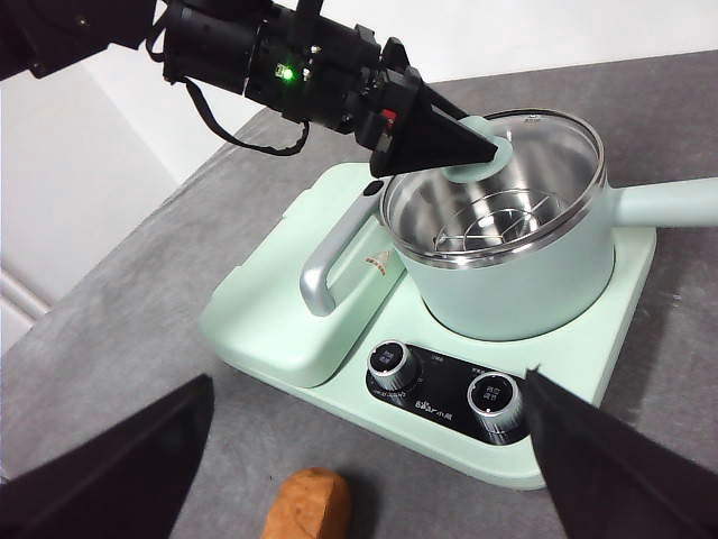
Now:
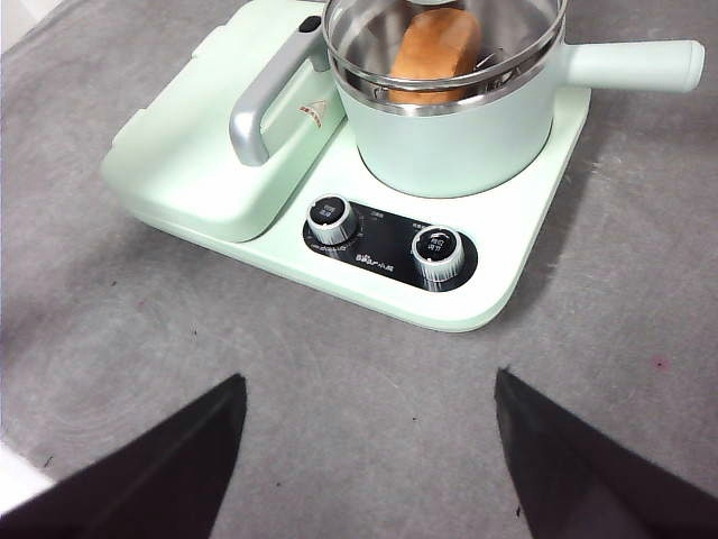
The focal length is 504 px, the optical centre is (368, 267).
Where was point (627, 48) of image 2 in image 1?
[675, 188]
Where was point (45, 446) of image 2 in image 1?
out of view
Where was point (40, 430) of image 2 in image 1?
out of view
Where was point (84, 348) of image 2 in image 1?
hidden
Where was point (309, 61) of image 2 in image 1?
[373, 217]
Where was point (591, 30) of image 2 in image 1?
[660, 159]
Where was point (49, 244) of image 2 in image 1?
[158, 386]
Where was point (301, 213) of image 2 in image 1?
[365, 358]
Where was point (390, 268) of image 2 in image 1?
[449, 417]
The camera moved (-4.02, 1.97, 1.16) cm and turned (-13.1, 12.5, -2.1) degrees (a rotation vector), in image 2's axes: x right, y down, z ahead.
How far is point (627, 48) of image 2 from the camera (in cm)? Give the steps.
Same point in image 1: (675, 188)
Lens distortion: small
With the camera's turn undone = (675, 188) rotated by (13.1, -12.5, 2.1) degrees = (557, 87)
Parallax in x = 557 − 627 = -70 px
Pixels from centre = 557 − 368 = 189 px
Depth = (focal length × move right − pixels from centre × move ahead) / parallax = (504 × (-4.02) − 189 × 1.16) / (-70) = (-2026.08 − 219.24) / (-70) = -2245.32 / (-70) = 32.1 cm
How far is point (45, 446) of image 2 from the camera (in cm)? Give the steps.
Same point in image 1: out of view, so can't triangulate
Depth ≈ 39.9 cm
